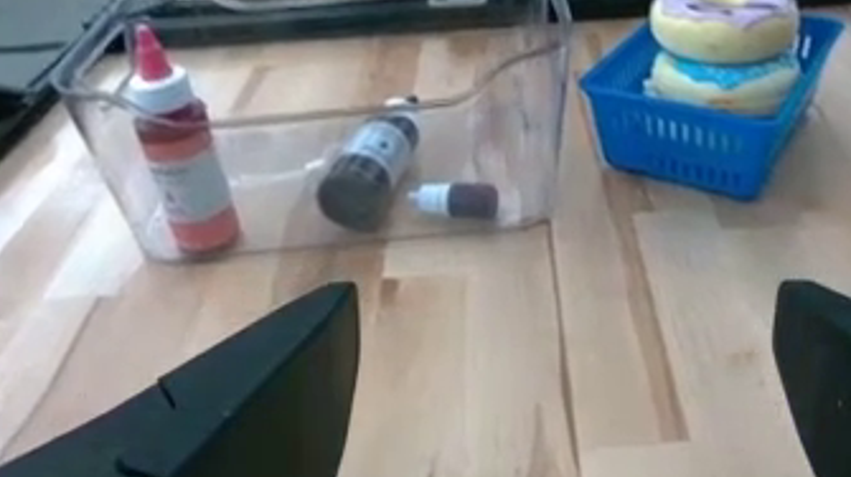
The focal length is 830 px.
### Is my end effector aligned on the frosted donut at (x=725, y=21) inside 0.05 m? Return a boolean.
False

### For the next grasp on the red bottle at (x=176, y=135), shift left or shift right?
Left

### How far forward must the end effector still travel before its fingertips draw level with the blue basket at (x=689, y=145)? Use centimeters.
32.6 cm

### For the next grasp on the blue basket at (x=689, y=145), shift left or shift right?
Right

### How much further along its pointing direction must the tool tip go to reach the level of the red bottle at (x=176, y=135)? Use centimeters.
28.0 cm

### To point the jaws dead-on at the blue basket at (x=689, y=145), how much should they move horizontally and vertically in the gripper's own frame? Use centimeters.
9.2 cm right, 8.5 cm down

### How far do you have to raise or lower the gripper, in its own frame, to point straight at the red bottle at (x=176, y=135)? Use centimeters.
6.5 cm down

